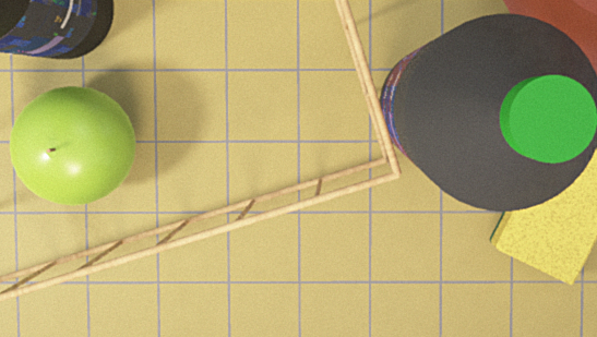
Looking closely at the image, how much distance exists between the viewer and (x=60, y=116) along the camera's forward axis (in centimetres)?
51.1

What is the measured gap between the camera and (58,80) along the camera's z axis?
58.1 cm

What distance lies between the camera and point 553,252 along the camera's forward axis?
54.5 centimetres

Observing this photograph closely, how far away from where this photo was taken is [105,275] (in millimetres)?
594

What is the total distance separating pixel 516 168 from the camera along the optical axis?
0.29 meters

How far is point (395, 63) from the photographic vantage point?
1.858 ft

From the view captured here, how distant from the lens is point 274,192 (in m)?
0.57

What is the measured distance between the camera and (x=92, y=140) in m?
0.51
